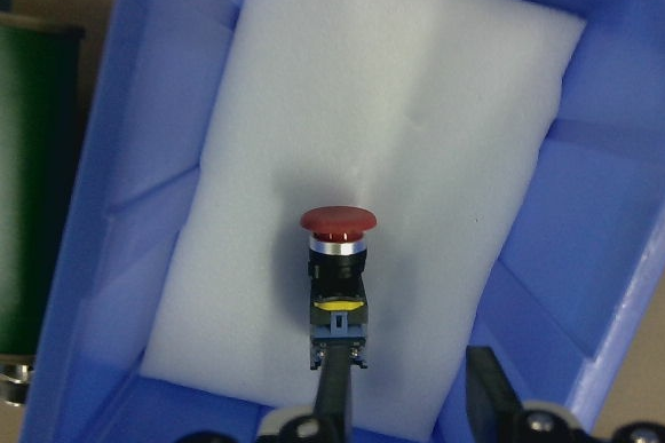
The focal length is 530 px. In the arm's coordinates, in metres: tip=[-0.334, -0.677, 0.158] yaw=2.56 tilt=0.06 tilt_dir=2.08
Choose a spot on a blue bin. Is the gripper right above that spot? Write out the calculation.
Blue bin: pixel (630, 147)
Where the gripper would land: (376, 256)
Offset right in the image ~ 0.105 m
Offset up in the image ~ 0.066 m
Image right, in the arm's axes = (cos(yaw), sin(yaw)) = (cos(2.56), sin(2.56)) = (-0.836, 0.549)
Image up, in the arm's axes = (-sin(yaw), cos(yaw)) = (-0.549, -0.836)
Move = offset right * image right + offset up * image up = 0.105 * (-0.836, 0.549) + 0.066 * (-0.549, -0.836) = (-0.124, 0.002) m
New position = tip + move = (-0.334, -0.677) + (-0.124, 0.002) = (-0.458, -0.675) m
Distance to move = sqrt((-0.124)**2 + 0.002**2) = 0.124 m
Lined up (within 0.02 m)? 0.124 >= 0.02, so no
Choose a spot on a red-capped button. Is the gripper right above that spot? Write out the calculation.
Red-capped button: pixel (332, 223)
Where the gripper would land: (376, 256)
Offset right in the image ~ -0.025 m
Offset up in the image ~ 0.027 m
Image right, in the arm's axes = (cos(yaw), sin(yaw)) = (cos(2.56), sin(2.56)) = (-0.836, 0.549)
Image up, in the arm's axes = (-sin(yaw), cos(yaw)) = (-0.549, -0.836)
Move = offset right * image right + offset up * image up = -0.025 * (-0.836, 0.549) + 0.027 * (-0.549, -0.836) = (0.006, -0.036) m
New position = tip + move = (-0.334, -0.677) + (0.006, -0.036) = (-0.328, -0.713) m
Distance to move = sqrt(0.006**2 + (-0.036)**2) = 0.036 m
Lined up (within 0.02 m)? 0.036 >= 0.02, so no
